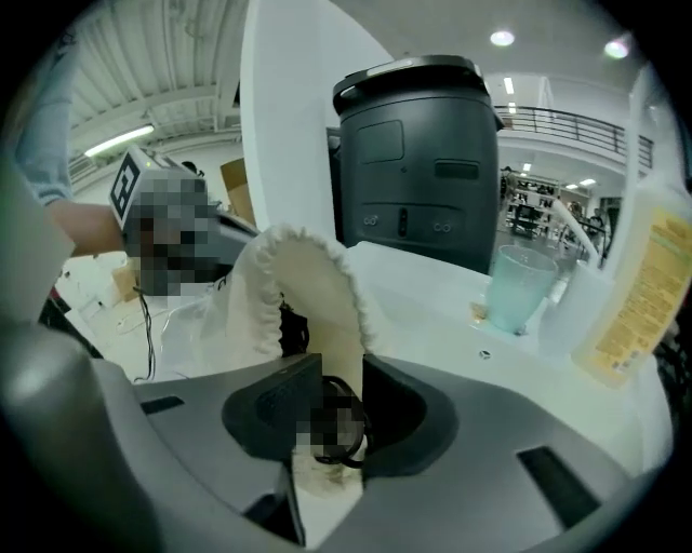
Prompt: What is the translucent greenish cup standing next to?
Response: A white bottle with a yellow label

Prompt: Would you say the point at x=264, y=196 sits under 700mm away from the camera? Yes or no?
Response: Yes

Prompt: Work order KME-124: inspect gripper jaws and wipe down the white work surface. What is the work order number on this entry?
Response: KME-124

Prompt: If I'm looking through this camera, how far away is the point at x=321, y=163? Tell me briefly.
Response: About 479mm.

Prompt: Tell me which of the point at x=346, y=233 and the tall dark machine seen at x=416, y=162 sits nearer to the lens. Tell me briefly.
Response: The tall dark machine seen at x=416, y=162 is closest.

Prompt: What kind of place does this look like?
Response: It looks like a large indoor workspace with a high white ceiling, bright lights and a railed upper level.

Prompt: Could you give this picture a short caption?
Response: Gripper holding a dark cable

